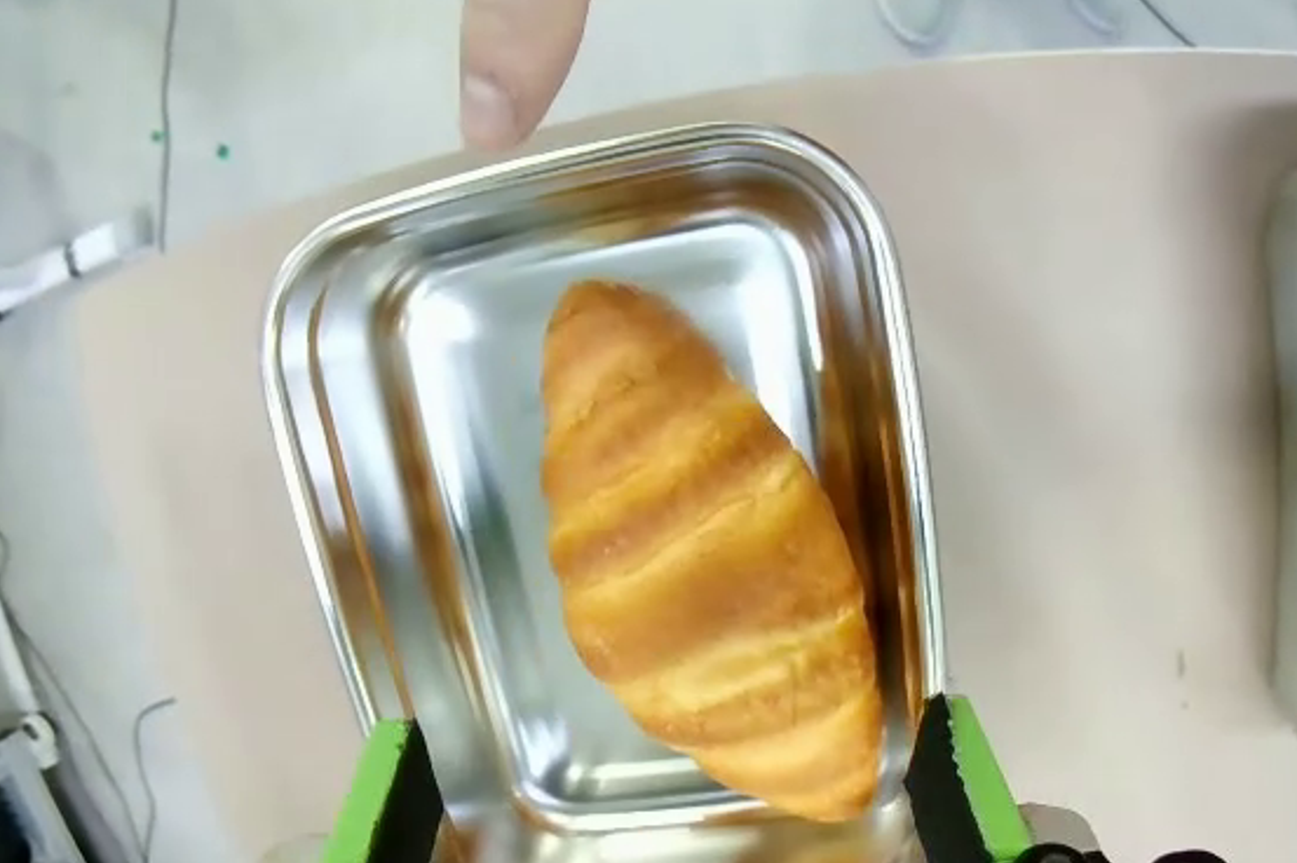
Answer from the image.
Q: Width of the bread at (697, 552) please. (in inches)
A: 2.5in
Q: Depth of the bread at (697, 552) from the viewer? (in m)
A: 0.174m
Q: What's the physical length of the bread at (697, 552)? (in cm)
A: 11.4cm
